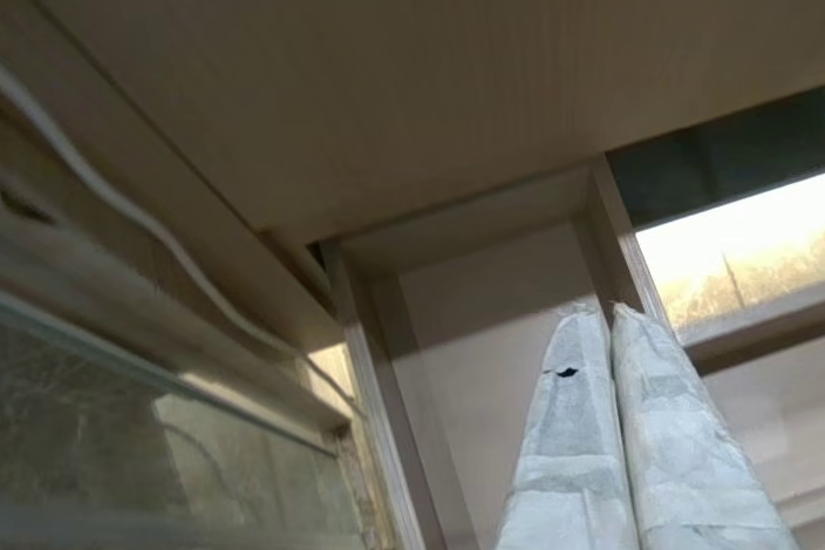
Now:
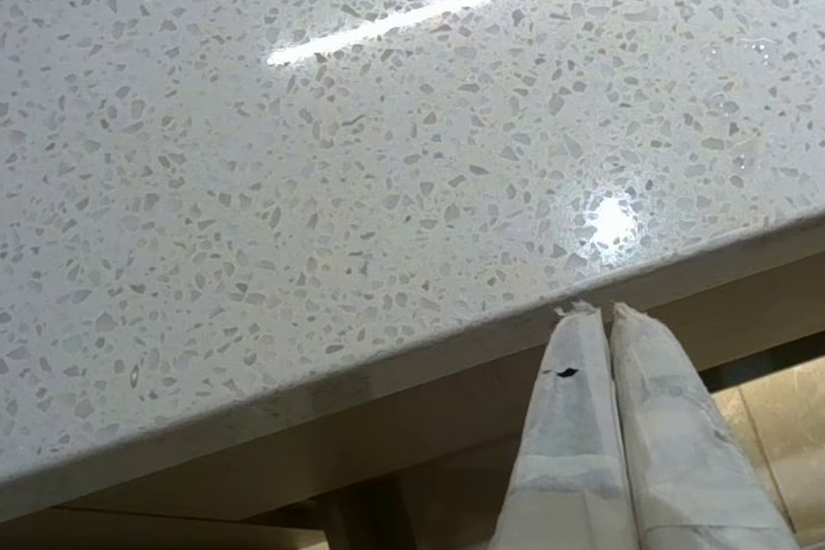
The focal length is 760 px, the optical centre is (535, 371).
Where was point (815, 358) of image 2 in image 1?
[784, 180]
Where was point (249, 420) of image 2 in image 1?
out of view
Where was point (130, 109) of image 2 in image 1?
out of view
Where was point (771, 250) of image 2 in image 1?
out of view
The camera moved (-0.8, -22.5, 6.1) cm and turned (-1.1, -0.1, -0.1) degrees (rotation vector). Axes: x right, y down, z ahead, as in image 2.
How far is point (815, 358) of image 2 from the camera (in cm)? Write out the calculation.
Same point in image 1: (784, 180)
Lens distortion: small
Without the rotation = (784, 180) rotated by (1.1, 0.1, 0.1) degrees = (787, 165)
Disparity in y = 165 − 358 = -193 px
Pixels from centre = 165 − 371 = -206 px
Depth = (focal length × move down − pixels from centre × move ahead) / disparity = (760 × (-22.5) − (-206) × 6.1) / (-193) = (-17100 − (-1256.6)) / (-193) = -15843.4 / (-193) = 82.1 cm
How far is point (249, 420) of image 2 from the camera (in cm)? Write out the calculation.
Same point in image 1: out of view, so can't triangulate
Depth ≈ 21.2 cm
